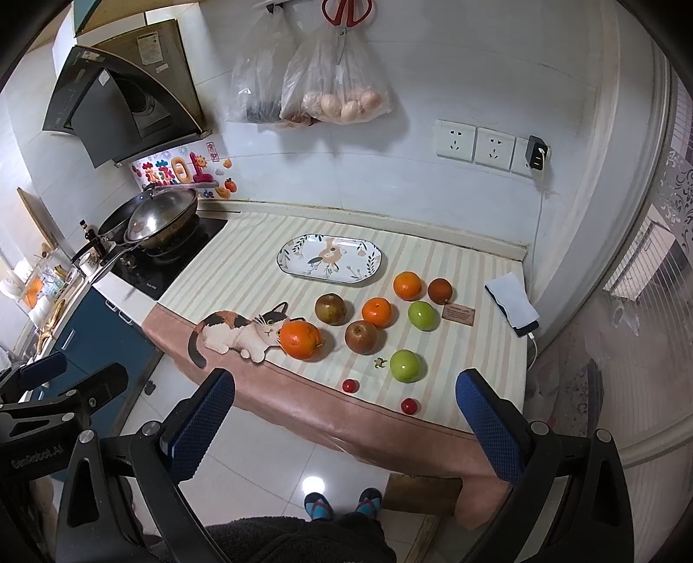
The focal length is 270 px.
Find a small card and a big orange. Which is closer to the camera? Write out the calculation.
Small card: at (458, 313), depth ≈ 54.1 cm
Big orange: at (302, 341), depth ≈ 47.3 cm
Depths: 47.3 < 54.1
Closer: big orange
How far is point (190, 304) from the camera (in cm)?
64.6
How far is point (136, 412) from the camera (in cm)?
115.9
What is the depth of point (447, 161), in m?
0.519
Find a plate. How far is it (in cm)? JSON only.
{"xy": [316, 257], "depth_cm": 69.0}
